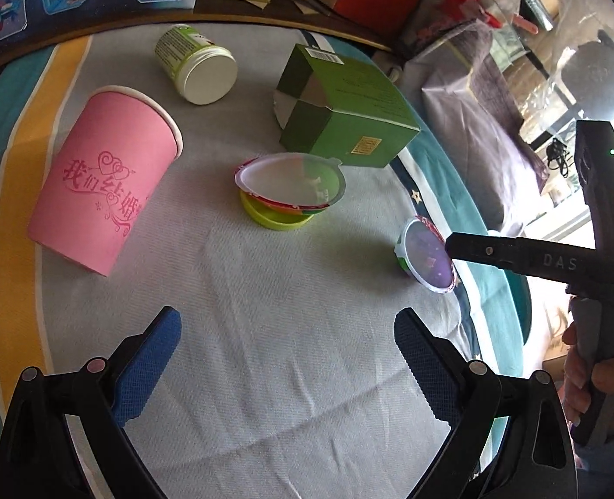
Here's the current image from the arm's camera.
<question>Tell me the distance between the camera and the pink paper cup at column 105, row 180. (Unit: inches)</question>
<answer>~3.6 inches</answer>
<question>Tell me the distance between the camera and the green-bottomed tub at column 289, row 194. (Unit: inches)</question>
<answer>~6.6 inches</answer>
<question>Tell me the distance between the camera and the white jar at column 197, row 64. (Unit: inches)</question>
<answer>~6.1 inches</answer>
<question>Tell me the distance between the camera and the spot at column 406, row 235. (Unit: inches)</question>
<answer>~7.6 inches</answer>
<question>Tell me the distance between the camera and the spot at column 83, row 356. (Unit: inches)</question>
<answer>~4.0 inches</answer>
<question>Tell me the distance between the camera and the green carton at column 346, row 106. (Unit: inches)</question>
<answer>~6.6 inches</answer>
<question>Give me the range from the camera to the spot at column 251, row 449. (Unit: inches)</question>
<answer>~4.7 inches</answer>
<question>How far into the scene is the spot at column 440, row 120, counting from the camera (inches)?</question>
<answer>~17.9 inches</answer>
